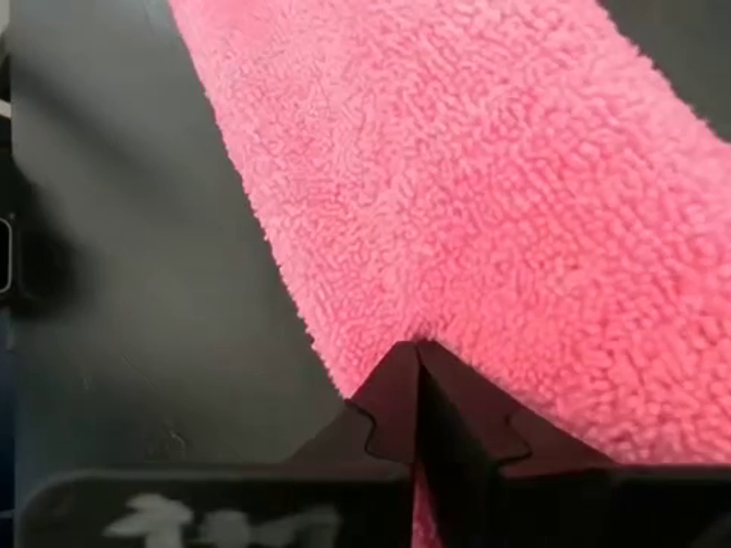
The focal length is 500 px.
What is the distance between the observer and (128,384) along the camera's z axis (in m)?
0.178

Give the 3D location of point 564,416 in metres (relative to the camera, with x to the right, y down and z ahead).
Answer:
(0.038, 0.027, 0.094)

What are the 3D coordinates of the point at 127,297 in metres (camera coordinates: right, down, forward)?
(-0.090, 0.009, 0.187)

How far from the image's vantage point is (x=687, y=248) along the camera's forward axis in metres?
0.087

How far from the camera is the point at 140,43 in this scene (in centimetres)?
21.2

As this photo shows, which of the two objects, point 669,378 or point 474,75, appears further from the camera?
point 474,75

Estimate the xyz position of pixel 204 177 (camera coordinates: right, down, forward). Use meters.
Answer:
(-0.056, -0.034, 0.172)

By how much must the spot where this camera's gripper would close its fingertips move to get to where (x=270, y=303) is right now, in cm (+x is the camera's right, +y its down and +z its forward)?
(-3.8, -1.0, 3.5)

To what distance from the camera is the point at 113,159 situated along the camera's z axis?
209 mm

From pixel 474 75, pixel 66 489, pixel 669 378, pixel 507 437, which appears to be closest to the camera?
pixel 66 489

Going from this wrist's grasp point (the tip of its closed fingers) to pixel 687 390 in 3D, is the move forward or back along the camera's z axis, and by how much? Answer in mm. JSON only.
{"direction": "back", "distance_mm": 26}

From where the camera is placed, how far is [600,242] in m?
0.095

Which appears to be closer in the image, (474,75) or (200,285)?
(474,75)

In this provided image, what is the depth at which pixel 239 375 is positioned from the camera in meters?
0.146

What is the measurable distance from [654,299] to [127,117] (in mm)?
206

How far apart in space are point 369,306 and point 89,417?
0.135 meters

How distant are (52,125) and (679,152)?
0.270m

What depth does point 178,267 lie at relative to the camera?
0.171 meters

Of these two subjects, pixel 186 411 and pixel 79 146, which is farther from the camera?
pixel 79 146

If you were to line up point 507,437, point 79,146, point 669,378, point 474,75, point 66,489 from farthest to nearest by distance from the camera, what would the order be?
point 79,146, point 474,75, point 669,378, point 507,437, point 66,489

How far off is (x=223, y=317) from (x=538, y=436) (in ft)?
0.371

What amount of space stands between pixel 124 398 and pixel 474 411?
15.1cm

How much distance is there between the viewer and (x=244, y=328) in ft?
0.488

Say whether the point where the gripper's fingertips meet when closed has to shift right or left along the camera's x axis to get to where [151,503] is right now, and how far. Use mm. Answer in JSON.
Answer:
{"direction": "left", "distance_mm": 26}

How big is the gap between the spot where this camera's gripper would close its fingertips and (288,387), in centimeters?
4.3

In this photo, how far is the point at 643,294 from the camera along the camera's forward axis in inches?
3.52

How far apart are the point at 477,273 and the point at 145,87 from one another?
0.169 metres
